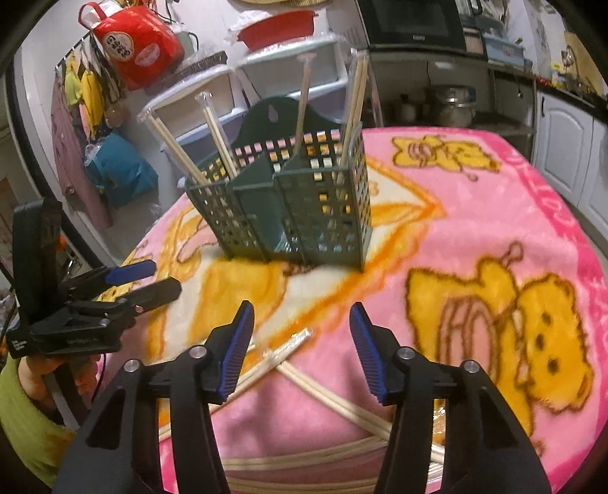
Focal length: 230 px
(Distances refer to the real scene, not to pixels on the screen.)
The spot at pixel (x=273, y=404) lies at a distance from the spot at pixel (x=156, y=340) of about 16.6cm.
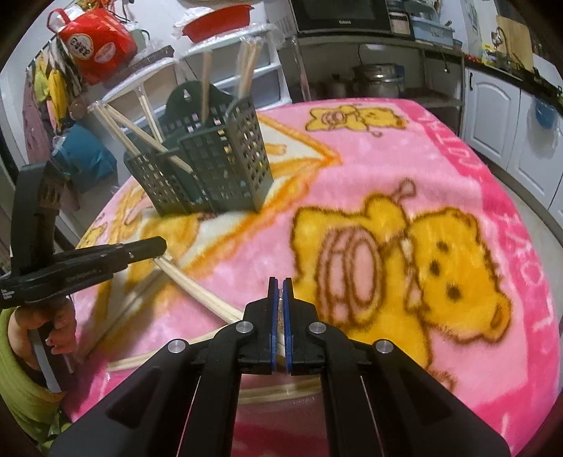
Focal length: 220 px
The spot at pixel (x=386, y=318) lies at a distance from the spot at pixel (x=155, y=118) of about 37.4cm.
